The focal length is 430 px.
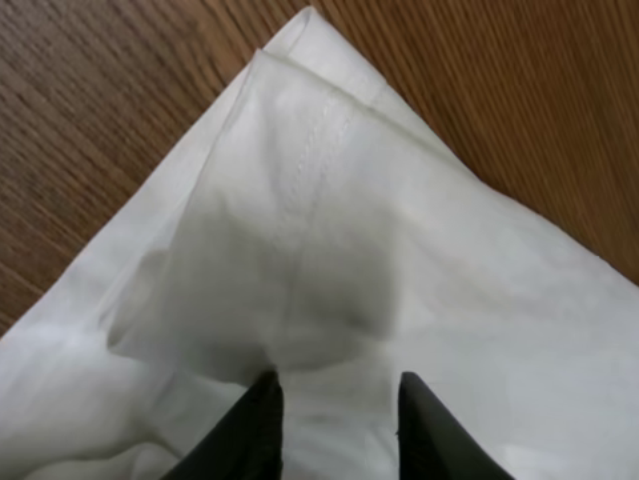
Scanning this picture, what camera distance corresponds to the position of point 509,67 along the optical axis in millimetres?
125

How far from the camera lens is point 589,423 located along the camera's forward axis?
7.29 inches

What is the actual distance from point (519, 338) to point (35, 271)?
148mm

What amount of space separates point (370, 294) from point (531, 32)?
0.298 ft

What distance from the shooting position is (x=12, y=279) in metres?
0.097

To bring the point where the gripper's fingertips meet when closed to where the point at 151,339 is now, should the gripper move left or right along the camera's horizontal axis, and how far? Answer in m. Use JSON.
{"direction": "left", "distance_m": 0.045}

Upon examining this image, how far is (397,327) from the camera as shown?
0.132 metres

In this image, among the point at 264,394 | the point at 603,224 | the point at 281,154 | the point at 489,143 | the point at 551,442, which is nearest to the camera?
the point at 264,394

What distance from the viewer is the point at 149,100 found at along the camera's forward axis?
0.097 meters

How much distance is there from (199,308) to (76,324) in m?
0.027

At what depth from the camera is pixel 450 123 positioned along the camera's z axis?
0.404 feet

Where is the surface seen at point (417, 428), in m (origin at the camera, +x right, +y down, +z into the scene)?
(0.016, 0.031, 0.071)

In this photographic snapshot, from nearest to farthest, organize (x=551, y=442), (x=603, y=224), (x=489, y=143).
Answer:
(x=489, y=143)
(x=603, y=224)
(x=551, y=442)

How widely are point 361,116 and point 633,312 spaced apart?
148mm

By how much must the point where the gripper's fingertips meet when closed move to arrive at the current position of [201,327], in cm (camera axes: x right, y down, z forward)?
(-3.4, -1.2, 1.6)

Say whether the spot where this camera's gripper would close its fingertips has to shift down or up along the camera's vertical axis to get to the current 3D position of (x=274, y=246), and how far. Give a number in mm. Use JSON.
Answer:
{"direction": "up", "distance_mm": 32}

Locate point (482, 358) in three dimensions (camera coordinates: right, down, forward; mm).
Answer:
(58, 42, 150)

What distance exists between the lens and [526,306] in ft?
0.475

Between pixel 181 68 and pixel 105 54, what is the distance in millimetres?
15

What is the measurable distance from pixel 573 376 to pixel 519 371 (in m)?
0.031

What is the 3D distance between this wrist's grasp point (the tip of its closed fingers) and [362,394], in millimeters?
43

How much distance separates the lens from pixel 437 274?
128 millimetres

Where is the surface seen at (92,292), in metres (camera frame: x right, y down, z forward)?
(-0.052, 0.012, 0.102)

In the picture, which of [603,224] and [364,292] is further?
[603,224]

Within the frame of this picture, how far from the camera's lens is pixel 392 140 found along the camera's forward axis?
11.2 centimetres

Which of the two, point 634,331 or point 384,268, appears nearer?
point 384,268
